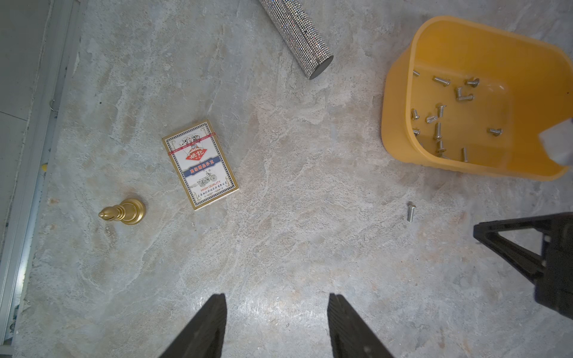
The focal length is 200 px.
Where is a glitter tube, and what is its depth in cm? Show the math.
Location: (297, 33)
Endpoints: (284, 40), (312, 23)
Size in the image = √((312 - 284)² + (40 - 23)²) = 33 px
True size ≈ 3.7 cm
Depth = focal length × true size / size in the image = 200 × 3.7 / 33 = 22.4 cm
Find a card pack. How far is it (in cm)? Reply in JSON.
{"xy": [200, 163], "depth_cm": 23.3}
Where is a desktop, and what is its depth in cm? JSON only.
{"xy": [310, 248], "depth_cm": 26.6}
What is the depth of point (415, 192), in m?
0.289
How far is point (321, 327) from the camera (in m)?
0.265
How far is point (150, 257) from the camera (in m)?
0.239
